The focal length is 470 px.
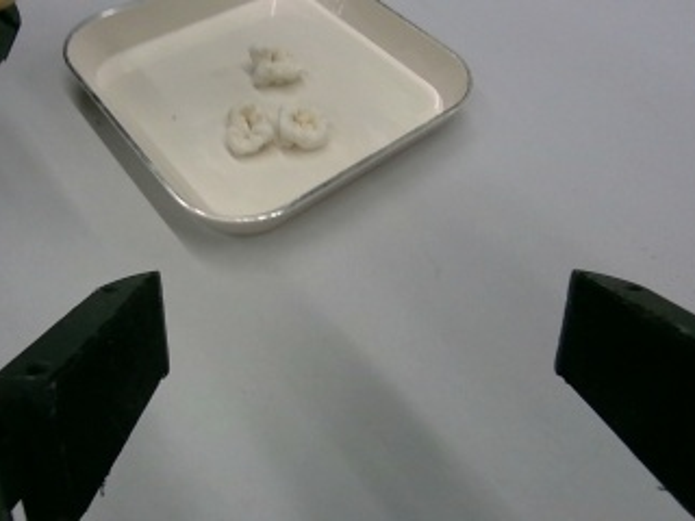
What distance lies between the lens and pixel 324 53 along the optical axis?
24.5cm

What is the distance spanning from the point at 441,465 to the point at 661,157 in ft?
0.60

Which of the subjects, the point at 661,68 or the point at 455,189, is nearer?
the point at 455,189

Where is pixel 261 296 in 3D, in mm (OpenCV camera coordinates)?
(-31, 13, 169)

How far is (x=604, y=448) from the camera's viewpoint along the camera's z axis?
153 mm

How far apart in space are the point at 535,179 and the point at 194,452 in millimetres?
177

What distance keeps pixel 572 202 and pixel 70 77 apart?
241mm

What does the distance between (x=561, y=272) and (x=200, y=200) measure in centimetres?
14.5

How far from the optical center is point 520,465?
0.15 metres

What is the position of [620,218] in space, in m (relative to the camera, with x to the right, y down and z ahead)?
(0.115, -0.018, 0.207)

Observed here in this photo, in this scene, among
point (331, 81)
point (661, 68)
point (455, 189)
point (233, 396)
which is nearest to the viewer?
point (233, 396)

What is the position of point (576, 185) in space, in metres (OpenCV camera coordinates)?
(0.101, -0.033, 0.215)

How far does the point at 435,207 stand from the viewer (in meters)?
0.20

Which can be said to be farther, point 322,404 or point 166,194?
point 166,194

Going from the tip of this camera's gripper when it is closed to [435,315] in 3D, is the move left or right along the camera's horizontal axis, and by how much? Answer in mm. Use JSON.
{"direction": "right", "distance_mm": 30}

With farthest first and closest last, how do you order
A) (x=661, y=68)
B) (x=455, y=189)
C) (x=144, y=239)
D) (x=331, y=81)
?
(x=661, y=68)
(x=331, y=81)
(x=455, y=189)
(x=144, y=239)

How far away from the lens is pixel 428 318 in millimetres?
171

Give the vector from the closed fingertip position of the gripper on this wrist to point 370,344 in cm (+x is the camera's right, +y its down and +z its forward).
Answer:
(0.6, 2.2, 5.1)

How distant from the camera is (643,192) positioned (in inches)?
8.54

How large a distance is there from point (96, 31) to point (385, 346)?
202mm

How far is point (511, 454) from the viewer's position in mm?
149

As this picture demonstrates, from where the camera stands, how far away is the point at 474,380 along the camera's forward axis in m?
0.16

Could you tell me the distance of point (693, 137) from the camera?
240 millimetres

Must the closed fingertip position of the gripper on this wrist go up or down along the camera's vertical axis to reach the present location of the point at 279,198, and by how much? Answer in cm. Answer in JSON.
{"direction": "up", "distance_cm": 3.2}

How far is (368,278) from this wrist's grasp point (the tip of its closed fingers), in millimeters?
65

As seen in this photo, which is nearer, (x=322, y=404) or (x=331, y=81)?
(x=322, y=404)

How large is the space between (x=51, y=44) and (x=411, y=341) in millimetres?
235
